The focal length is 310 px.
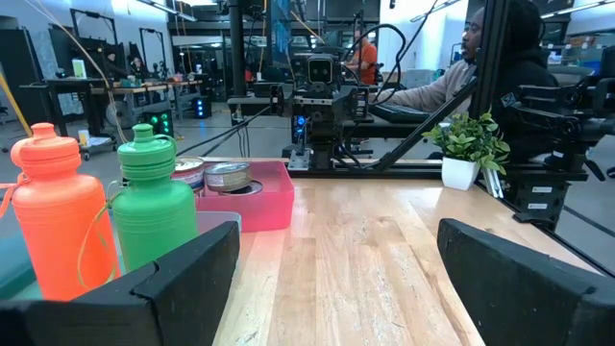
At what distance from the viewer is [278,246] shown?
0.46 m

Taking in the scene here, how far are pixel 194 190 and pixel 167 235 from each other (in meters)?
0.29

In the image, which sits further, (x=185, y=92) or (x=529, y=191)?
(x=185, y=92)

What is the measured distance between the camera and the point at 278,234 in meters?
0.49

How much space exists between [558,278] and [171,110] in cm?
538.4

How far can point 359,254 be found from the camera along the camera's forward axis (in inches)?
17.32

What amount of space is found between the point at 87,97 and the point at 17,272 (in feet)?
14.30

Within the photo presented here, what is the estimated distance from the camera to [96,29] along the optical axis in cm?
422.7

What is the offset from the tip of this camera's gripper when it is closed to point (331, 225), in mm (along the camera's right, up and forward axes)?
(25, -63, 414)

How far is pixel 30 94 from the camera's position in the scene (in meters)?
3.47

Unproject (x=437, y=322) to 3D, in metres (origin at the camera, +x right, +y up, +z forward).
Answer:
(0.131, -0.150, 0.317)

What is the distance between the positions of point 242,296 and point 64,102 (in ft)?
15.27

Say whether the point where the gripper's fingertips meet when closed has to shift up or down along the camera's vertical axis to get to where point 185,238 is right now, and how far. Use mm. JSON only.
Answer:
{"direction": "down", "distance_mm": 40}

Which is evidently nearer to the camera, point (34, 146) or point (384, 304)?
point (34, 146)

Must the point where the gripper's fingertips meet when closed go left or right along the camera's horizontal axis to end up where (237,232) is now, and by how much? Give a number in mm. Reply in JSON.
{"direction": "left", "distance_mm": 35}

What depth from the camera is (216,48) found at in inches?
195.71

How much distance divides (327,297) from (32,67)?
4534mm

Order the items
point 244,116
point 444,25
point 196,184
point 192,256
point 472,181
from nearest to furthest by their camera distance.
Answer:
point 192,256
point 196,184
point 472,181
point 244,116
point 444,25

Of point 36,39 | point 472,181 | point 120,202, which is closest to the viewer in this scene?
point 120,202

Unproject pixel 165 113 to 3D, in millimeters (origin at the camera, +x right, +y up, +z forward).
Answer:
(-2154, 933, 4634)

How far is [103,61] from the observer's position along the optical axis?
12.775ft

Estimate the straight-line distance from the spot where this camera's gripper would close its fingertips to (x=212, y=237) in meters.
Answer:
0.04

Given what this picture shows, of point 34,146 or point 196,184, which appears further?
point 196,184

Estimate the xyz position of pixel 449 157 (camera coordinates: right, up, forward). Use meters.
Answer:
(0.304, 0.042, 0.678)

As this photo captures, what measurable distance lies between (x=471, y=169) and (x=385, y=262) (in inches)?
13.90

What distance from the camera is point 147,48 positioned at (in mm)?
4691

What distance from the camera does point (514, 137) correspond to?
0.76 meters
